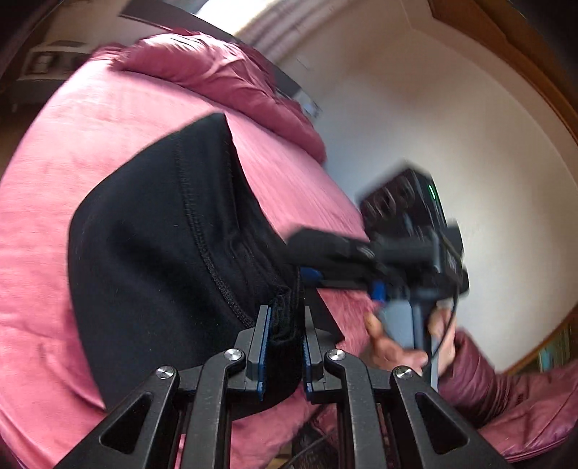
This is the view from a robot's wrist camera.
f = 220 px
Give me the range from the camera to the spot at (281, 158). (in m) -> 0.945
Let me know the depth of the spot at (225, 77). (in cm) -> 81.7
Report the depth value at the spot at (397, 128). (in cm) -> 169.2
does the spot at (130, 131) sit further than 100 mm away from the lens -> yes
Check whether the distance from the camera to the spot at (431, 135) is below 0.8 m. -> no
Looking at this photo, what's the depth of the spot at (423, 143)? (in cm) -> 155.2
